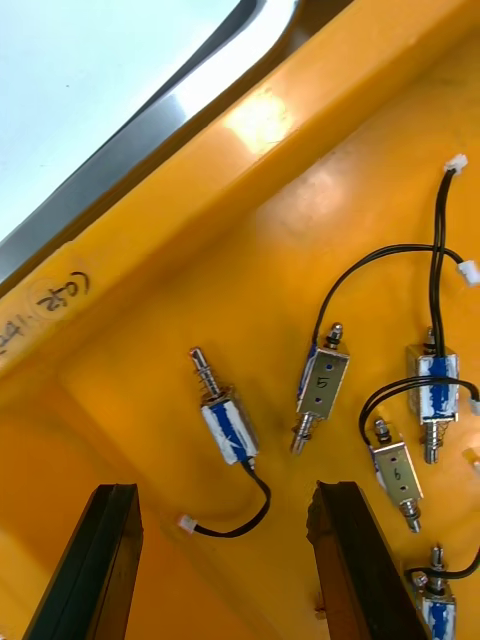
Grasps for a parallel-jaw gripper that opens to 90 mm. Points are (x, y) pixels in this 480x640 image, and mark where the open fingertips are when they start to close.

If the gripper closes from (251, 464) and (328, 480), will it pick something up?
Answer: No

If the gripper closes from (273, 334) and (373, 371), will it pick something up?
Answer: Yes

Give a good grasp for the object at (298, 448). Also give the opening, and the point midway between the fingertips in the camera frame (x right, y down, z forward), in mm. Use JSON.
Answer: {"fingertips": [[271, 381], [353, 399]], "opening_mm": 37, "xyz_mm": [36, 35, 172]}

